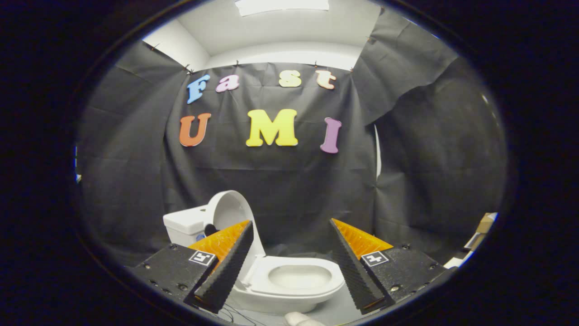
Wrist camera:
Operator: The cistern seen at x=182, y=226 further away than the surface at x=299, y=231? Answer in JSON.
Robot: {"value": false}
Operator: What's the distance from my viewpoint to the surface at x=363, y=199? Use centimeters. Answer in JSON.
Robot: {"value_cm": 102.3}
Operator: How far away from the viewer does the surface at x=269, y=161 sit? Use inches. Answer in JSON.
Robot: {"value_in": 41.2}
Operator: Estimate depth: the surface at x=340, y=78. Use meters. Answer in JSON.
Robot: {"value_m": 1.103}
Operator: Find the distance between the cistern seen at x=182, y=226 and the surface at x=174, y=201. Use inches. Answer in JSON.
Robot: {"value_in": 40.1}
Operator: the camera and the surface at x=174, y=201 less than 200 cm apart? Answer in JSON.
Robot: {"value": true}
